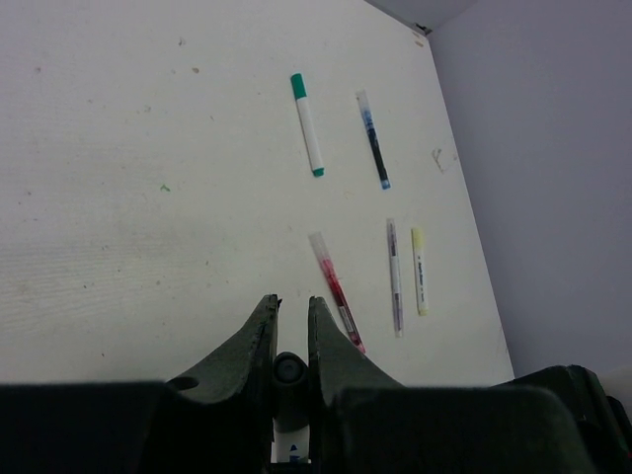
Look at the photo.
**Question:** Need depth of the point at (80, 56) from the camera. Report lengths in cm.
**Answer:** 28.8 cm

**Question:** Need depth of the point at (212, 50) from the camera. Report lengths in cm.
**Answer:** 37.7 cm

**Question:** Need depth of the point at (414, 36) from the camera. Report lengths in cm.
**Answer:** 71.7 cm

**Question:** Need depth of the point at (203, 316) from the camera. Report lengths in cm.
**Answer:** 31.0 cm

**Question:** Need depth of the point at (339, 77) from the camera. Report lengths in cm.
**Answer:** 51.6 cm

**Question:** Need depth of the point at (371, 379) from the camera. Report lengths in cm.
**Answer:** 7.4 cm

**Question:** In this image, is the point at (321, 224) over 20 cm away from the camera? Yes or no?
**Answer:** yes

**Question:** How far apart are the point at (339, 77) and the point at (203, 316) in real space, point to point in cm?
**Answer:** 36.7 cm

